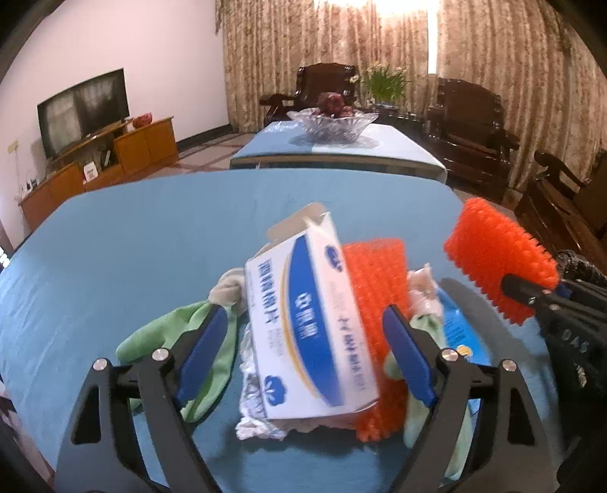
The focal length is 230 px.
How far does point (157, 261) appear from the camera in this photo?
0.250 metres

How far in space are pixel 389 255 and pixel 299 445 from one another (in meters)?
0.140

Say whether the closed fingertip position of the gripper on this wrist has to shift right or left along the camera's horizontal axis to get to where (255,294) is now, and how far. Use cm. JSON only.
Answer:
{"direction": "left", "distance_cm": 3.0}

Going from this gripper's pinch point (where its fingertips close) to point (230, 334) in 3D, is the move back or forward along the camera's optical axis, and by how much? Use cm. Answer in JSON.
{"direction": "forward", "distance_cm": 3.5}

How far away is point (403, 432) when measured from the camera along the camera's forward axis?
10.9 centimetres

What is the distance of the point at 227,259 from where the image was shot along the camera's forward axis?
25.1 cm

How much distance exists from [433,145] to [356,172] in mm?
1582

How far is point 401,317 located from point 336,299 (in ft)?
0.116

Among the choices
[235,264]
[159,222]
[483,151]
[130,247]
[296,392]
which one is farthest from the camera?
[483,151]

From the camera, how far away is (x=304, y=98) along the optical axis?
2.314 meters

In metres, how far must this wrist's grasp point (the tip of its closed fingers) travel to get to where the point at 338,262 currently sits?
0.034

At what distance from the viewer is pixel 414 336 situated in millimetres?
84

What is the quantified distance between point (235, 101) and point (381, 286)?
3.973 meters

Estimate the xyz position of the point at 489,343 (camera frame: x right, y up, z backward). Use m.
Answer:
(0.167, -0.086, -0.150)

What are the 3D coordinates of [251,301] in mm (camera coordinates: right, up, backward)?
(-33, -32, -139)

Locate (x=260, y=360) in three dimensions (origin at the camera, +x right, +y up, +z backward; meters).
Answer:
(-0.026, -0.064, -0.121)

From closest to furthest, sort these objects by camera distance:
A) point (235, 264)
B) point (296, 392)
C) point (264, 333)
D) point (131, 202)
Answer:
point (296, 392) → point (264, 333) → point (235, 264) → point (131, 202)

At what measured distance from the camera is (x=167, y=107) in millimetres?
2290

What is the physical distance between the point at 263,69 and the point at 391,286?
358.5 centimetres

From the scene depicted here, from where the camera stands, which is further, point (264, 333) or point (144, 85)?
point (144, 85)

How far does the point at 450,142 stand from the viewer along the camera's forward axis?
145.2 centimetres

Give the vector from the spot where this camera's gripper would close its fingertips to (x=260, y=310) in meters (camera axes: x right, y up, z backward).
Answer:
(-0.026, -0.001, -0.002)

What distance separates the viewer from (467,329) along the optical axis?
0.157 metres

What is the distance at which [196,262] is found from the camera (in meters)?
0.248

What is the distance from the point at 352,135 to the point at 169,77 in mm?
3157

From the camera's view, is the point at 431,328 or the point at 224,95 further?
the point at 224,95

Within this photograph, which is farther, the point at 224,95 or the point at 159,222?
the point at 224,95
